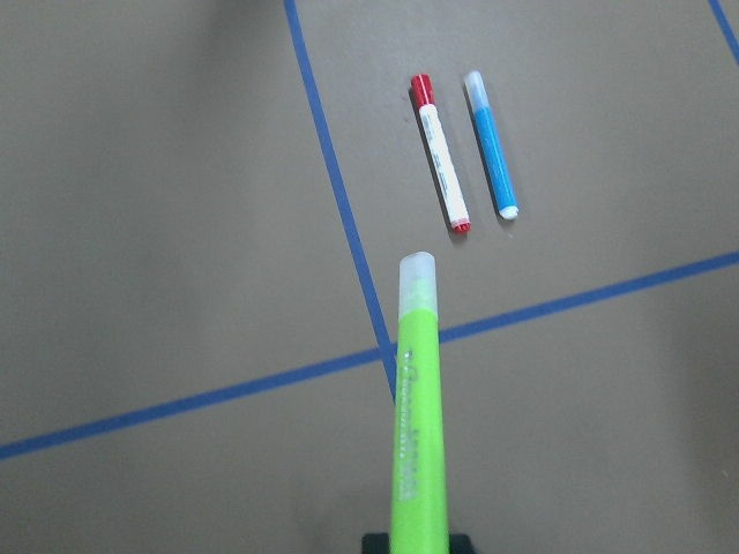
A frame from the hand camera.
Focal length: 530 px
Query: What's the z-distance of the surface at [671, 337] from the camera in inches?
Result: 16.4 inches
Query: The surface at [43, 157] is how far from the camera in inches?
Result: 17.3 inches
Query: Between the surface at [386, 154] and the surface at [671, 337], what's the distance in inches?
Result: 10.7 inches
